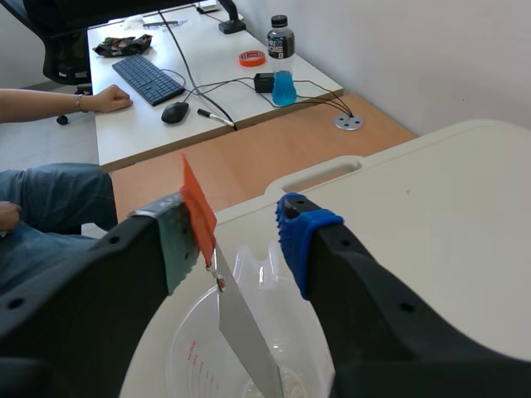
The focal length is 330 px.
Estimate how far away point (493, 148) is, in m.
0.386
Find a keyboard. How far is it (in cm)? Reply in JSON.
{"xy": [153, 84], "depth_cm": 102.7}
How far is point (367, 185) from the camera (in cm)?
36.4
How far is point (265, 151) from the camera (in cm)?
77.8
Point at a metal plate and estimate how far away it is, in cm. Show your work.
Pixel: (343, 122)
Opposite edges: (333, 121), (363, 123)
Size in the image = √((363 − 333)² + (123 − 121)²) = 30 px
True size ≈ 7.5 cm
Depth = focal length × true size / size in the image = 330 × 7.5 / 30 = 82.5 cm
